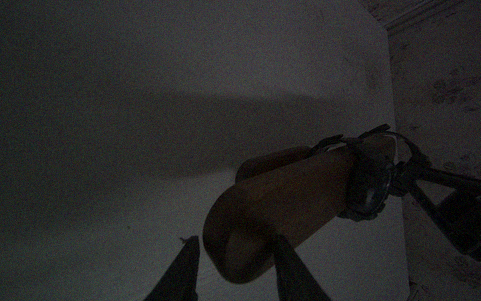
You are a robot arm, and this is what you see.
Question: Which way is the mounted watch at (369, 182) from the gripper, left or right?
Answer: right

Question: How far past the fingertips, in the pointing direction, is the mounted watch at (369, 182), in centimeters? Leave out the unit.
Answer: 4.6

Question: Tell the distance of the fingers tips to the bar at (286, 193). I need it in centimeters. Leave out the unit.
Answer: 3.8

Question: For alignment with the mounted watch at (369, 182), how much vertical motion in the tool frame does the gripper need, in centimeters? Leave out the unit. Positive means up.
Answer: +0.5

